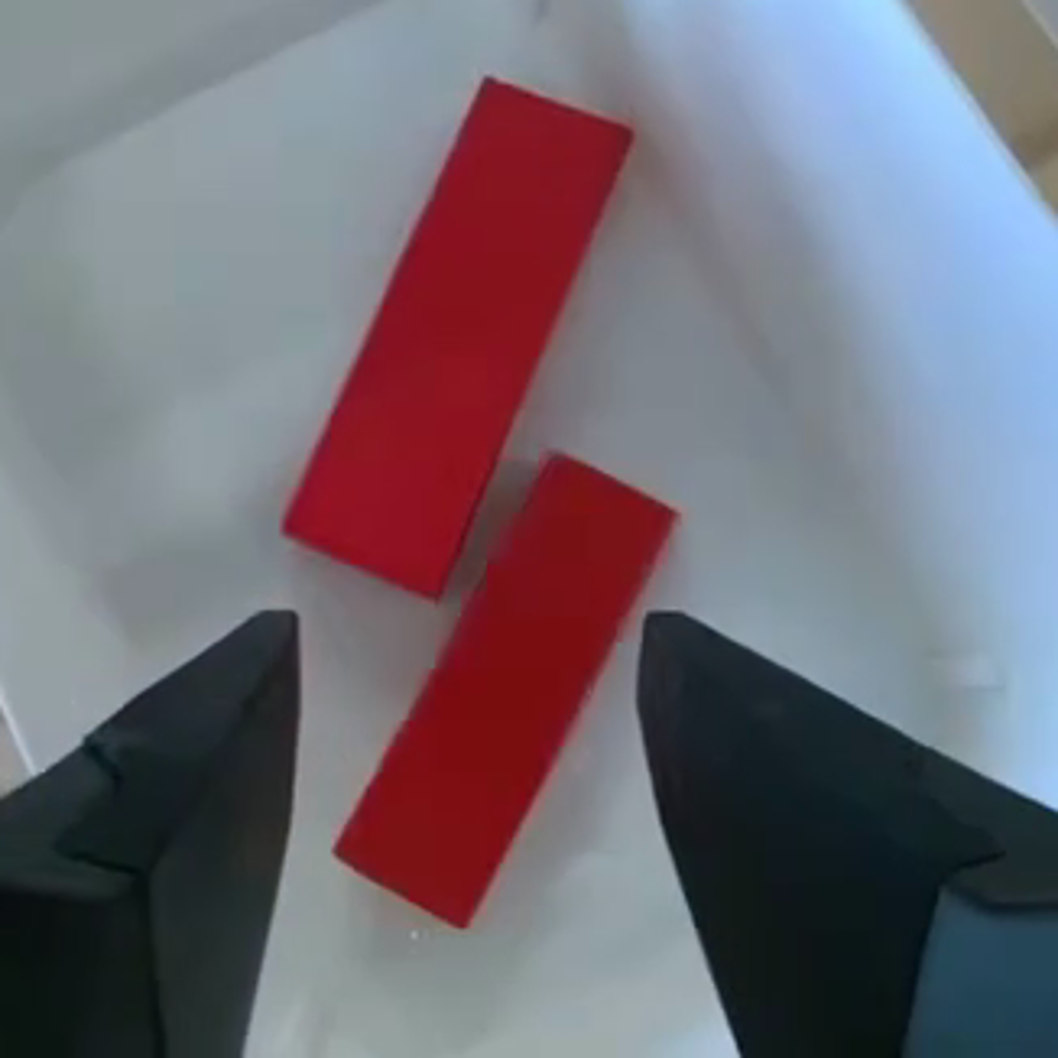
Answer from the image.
Q: What's the red block at (501, 235)'s width?
A: 2.9 cm.
Q: what depth is the red block at (501, 235) at
A: 18.7 cm.
Q: I'm curious how long the red block at (501, 235) is.
A: 9.1 cm.
